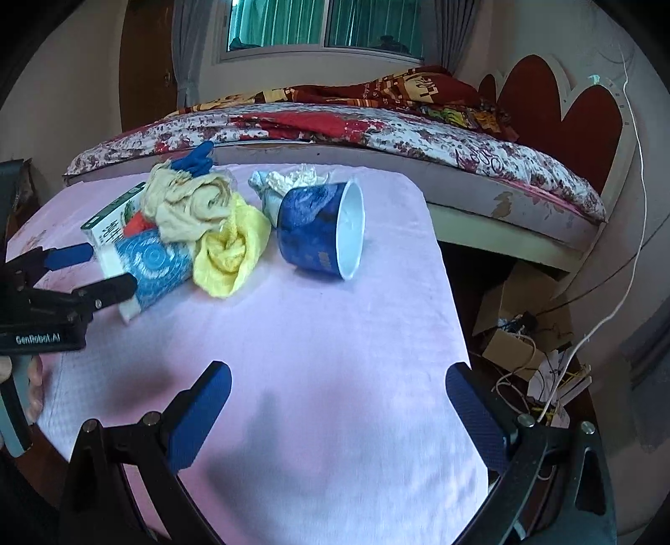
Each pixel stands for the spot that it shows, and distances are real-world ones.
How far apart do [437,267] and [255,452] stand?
22.4 centimetres

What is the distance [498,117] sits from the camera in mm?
925

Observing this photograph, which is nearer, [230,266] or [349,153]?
[230,266]

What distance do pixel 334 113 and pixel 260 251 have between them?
0.538 m

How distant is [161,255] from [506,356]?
81.2 cm

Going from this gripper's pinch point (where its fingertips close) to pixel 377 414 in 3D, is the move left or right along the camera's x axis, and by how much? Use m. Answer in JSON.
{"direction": "right", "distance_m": 0.023}

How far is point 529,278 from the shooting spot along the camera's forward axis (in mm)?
712

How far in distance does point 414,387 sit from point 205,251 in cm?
18.2

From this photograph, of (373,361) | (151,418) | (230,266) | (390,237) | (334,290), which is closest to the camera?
(151,418)

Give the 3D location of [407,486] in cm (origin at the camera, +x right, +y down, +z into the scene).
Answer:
(3.8, 10.6, 10.5)

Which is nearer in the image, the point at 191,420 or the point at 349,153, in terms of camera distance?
the point at 191,420

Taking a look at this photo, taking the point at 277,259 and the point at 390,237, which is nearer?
the point at 277,259

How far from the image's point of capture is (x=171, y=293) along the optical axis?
198mm

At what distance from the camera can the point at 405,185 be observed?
1.317 feet

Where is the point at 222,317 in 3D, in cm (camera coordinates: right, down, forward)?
(-8.9, 2.2, 18.4)

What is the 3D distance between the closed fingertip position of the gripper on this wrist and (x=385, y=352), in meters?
0.053

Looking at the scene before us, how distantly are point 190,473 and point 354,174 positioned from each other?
0.459 meters

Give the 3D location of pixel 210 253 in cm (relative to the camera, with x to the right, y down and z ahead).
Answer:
(-10.2, -2.9, 18.7)

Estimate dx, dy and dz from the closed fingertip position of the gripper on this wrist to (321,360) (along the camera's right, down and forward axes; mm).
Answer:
(-11, 10, 35)

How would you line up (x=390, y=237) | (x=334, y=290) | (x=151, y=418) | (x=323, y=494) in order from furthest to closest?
(x=390, y=237) > (x=334, y=290) > (x=323, y=494) > (x=151, y=418)

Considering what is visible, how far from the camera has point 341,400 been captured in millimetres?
144

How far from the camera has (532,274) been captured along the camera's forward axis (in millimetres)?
702

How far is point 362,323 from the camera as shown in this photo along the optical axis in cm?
18.8

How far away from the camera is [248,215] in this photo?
21.5 centimetres

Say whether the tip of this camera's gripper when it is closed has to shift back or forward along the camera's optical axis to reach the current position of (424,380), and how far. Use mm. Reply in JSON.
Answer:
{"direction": "forward", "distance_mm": 26}

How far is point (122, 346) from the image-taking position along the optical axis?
0.152 m

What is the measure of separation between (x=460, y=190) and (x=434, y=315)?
0.449 metres
